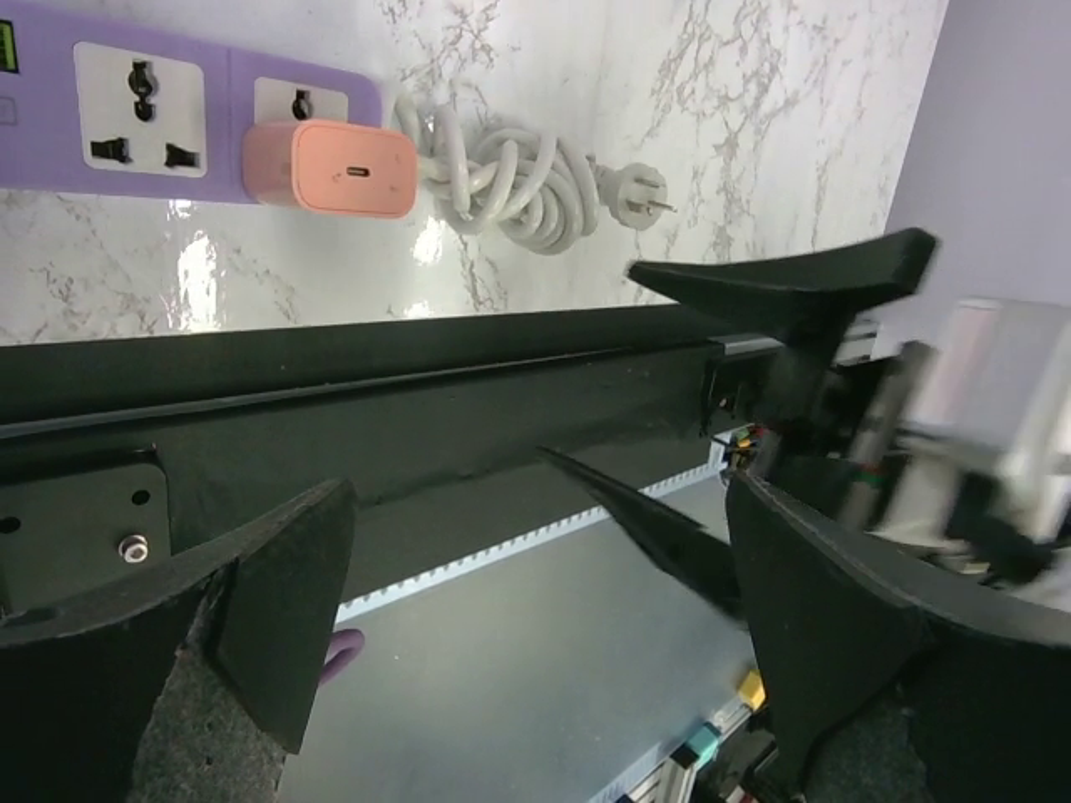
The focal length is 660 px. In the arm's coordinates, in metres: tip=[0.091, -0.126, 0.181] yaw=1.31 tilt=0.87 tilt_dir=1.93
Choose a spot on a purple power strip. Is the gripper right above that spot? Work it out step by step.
Purple power strip: at (42, 158)
Going straight down, the gripper lands at: (238, 322)
Offset right in the picture ≈ -0.052 m
Offset up in the picture ≈ 0.067 m
Picture right, in the arm's axes = (cos(yaw), sin(yaw)) = (cos(1.31), sin(1.31)) = (0.258, 0.966)
Picture up, in the arm's axes = (-sin(yaw), cos(yaw)) = (-0.966, 0.258)
Move = offset right × picture right + offset up × picture up = -0.052 × (0.258, 0.966) + 0.067 × (-0.966, 0.258) = (-0.078, -0.033) m
Goal = tip + move = (0.091, -0.126) + (-0.078, -0.033) = (0.013, -0.159) m
Length of the move = √((-0.078)² + (-0.033)²) = 0.085 m
Lined up (within 0.02 m)? 0.085 ≥ 0.02, so no
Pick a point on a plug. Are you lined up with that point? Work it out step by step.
Plug: at (633, 191)
Going straight down, the gripper lands at: (238, 322)
Offset right in the picture ≈ 0.203 m
Offset up in the picture ≈ 0.039 m
Picture right, in the arm's axes = (cos(yaw), sin(yaw)) = (cos(1.31), sin(1.31)) = (0.258, 0.966)
Picture up, in the arm's axes = (-sin(yaw), cos(yaw)) = (-0.966, 0.258)
Move = offset right × picture right + offset up × picture up = 0.203 × (0.258, 0.966) + 0.039 × (-0.966, 0.258) = (0.015, 0.206) m
Goal = tip + move = (0.091, -0.126) + (0.015, 0.206) = (0.106, 0.080) m
Length of the move = √(0.015² + 0.206²) = 0.207 m
Lined up (within 0.02 m)? 0.207 ≥ 0.02, so no
